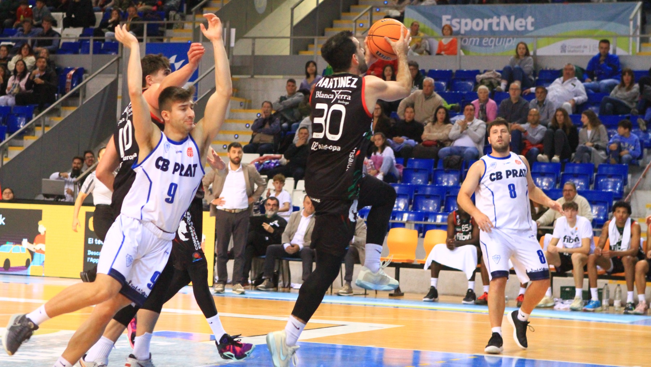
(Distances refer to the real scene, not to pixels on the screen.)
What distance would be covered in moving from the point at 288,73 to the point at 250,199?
23.3 feet

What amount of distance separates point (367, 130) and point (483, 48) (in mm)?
12869

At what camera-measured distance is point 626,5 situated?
55.4 feet

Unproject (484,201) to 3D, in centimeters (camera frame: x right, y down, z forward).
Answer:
(145, 17, 735)

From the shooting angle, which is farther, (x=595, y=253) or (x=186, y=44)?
(x=186, y=44)

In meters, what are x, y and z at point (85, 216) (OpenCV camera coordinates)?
(-4.06, 0.56, 13.60)

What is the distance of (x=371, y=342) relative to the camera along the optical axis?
703 cm

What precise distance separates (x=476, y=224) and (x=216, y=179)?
398cm

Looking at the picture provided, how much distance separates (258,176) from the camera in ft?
40.5

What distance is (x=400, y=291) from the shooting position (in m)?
12.8

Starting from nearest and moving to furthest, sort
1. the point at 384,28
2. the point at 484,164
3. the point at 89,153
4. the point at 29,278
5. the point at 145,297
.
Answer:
1. the point at 145,297
2. the point at 384,28
3. the point at 484,164
4. the point at 29,278
5. the point at 89,153

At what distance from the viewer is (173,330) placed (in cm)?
742

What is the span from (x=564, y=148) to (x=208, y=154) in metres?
9.62

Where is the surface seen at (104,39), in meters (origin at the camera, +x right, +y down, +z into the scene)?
(-5.47, -3.55, 19.92)

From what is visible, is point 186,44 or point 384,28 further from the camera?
point 186,44

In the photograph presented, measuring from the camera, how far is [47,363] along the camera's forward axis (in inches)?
214

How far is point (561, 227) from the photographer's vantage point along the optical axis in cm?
1167

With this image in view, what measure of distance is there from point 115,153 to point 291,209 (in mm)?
8790

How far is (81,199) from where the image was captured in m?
9.10

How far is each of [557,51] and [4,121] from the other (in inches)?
490

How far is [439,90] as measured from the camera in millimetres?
16750

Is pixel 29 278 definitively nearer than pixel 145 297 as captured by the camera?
No

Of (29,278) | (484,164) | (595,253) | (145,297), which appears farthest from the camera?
(29,278)
